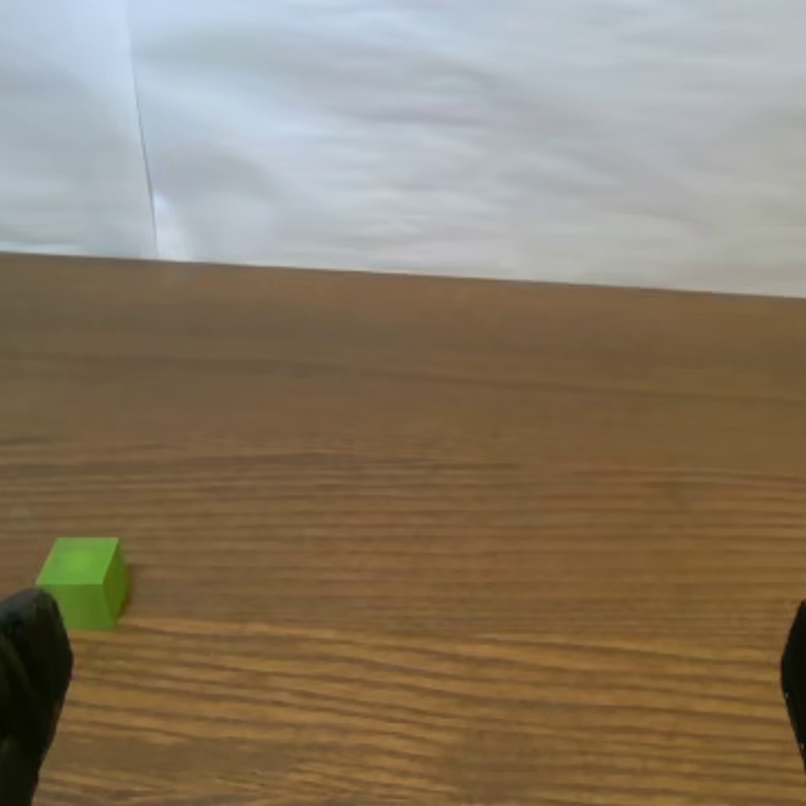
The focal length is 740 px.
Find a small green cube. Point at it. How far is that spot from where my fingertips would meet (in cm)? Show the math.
Where the fingertips would meet: at (424, 636), depth ~ 9.9 cm
Small green cube: at (83, 569), depth ~ 29.5 cm
Ahead = object depth - fingertip depth = 29.5 - 9.9 = 19.6 cm
Right of the fingertips ~ -13.7 cm
Down from the fingertips ~ 3.4 cm
Total distance = sqrt(ahead**2 + right**2 + down**2) = sqrt(19.6**2 + (-13.7)**2 + 3.4**2) = 24.2 cm
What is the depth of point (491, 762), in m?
0.263
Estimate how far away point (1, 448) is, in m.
0.405
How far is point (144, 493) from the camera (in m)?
0.378
